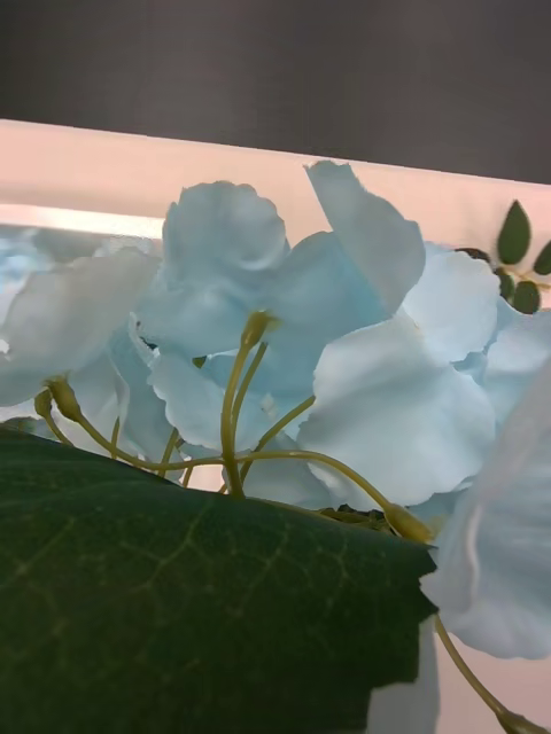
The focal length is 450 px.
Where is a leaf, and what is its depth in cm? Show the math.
Position in the image: (513, 241)
Endpoints: (504, 263), (525, 212)
Apparent size = sqrt((525 - 504)^2 + (263 - 212)^2) = 55 px
True size ≈ 5.1 cm
Depth = focal length * true size / apparent size = 450 * 5.1 / 55 = 41.7 cm
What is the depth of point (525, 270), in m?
0.454
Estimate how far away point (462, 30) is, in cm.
53.0
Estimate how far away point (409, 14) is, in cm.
52.2
